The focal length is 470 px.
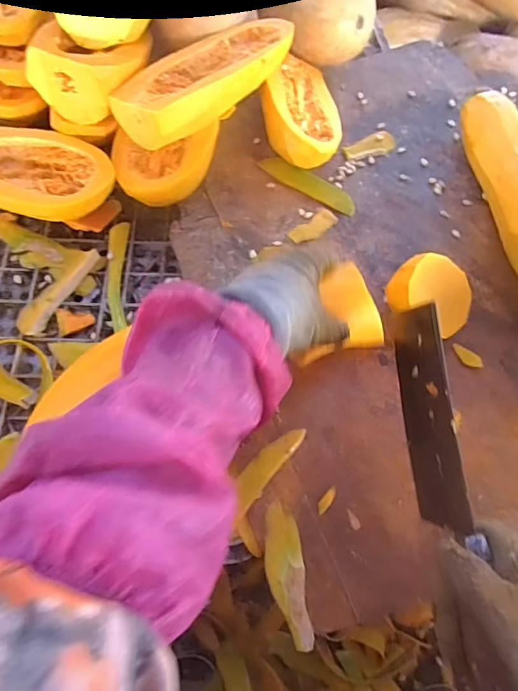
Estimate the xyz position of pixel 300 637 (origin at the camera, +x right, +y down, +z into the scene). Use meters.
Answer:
(0.034, 0.237, 0.384)

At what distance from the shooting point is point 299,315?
1.196 feet

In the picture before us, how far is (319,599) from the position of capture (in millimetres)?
397

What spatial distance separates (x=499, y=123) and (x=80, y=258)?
0.500 metres

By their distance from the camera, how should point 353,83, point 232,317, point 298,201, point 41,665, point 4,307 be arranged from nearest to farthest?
1. point 41,665
2. point 232,317
3. point 4,307
4. point 298,201
5. point 353,83

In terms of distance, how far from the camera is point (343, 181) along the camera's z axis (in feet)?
1.927

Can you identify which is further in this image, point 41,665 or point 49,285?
point 49,285

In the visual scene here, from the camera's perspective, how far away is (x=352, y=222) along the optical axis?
0.560m

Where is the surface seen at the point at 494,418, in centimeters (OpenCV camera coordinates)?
(23.3, 7.2, 47.0)

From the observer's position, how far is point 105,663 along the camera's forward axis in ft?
0.567

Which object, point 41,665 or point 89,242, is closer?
point 41,665

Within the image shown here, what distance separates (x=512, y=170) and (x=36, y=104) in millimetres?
546

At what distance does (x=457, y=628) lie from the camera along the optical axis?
0.316 metres

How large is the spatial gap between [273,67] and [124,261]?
267mm

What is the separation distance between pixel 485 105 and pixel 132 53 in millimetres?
416

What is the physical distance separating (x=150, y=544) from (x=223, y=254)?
1.229ft

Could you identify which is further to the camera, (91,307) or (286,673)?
(286,673)

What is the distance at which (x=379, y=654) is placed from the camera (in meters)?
0.634

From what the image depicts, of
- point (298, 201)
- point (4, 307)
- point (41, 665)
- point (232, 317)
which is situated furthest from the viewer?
point (298, 201)

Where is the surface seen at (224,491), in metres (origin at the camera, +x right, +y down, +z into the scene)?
(-0.018, 0.077, 0.252)

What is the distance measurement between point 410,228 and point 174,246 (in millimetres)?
278

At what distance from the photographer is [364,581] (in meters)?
0.405

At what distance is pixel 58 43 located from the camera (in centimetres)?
49.7
